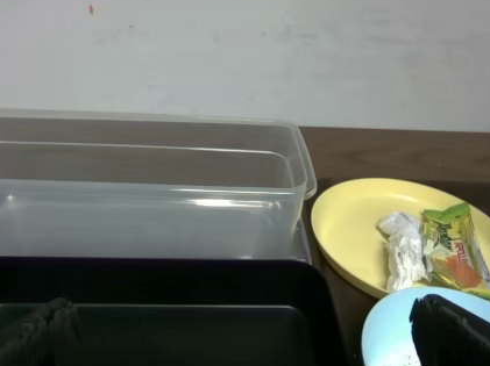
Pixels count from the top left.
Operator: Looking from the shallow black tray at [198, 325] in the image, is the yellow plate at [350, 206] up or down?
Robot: up
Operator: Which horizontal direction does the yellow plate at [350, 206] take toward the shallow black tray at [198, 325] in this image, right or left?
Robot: left
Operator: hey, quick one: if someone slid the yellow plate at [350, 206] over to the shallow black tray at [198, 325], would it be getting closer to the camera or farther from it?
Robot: closer
